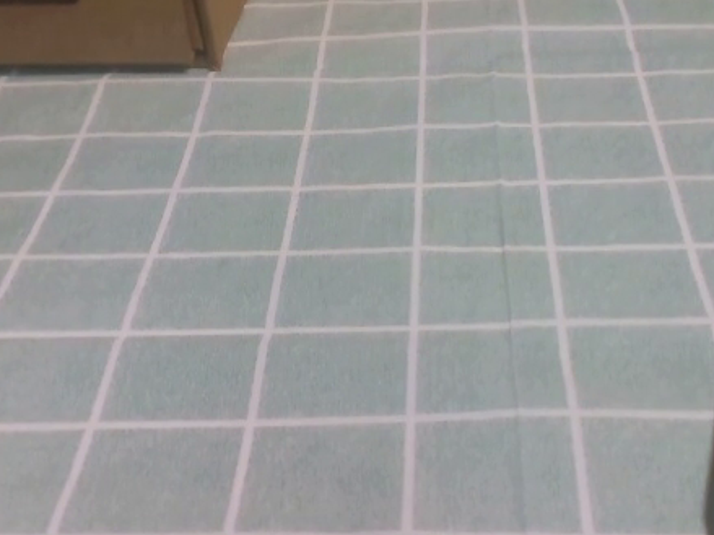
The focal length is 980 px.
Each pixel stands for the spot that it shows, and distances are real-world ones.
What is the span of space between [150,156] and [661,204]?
20.1cm

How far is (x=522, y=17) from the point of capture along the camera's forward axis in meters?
0.47

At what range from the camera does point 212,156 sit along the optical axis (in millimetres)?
399

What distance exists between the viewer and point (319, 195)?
0.37 meters

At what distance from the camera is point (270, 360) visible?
30.8cm

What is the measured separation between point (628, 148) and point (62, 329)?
0.719 ft

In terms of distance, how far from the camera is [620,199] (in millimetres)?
356

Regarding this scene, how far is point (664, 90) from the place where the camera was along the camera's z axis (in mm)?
410

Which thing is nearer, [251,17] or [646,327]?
[646,327]

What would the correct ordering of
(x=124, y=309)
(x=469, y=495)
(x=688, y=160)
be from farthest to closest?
1. (x=688, y=160)
2. (x=124, y=309)
3. (x=469, y=495)

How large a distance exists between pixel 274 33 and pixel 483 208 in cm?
17.2

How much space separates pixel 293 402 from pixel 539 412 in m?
0.07

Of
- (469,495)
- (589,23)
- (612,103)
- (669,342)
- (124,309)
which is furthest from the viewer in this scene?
(589,23)

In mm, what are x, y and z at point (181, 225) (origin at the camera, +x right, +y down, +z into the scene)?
(-65, -16, 366)

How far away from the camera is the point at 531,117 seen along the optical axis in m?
0.40

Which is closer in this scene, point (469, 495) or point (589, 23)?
point (469, 495)

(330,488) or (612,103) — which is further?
(612,103)

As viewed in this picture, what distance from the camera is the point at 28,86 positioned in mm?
451

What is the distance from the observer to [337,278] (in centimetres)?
33.5

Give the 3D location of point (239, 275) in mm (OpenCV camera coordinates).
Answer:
(-40, 3, 341)

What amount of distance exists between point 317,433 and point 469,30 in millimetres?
250

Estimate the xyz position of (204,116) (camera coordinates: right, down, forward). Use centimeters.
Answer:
(-6.5, -6.4, 42.3)

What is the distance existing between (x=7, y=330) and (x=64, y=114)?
0.14 metres
